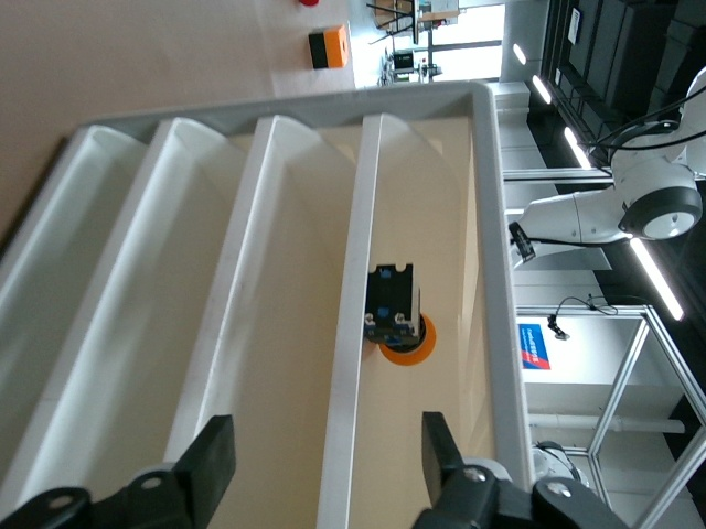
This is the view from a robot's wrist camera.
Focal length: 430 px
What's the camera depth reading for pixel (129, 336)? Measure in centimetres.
23.2

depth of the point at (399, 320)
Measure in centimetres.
23.3

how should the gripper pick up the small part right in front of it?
grip it by its boxy black body and lift it clear of the dividers without bumping them.

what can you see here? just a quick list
divided tray, black and orange part, white robot arm, gripper fingers, blue and red sign, ceiling lights

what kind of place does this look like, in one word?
lab

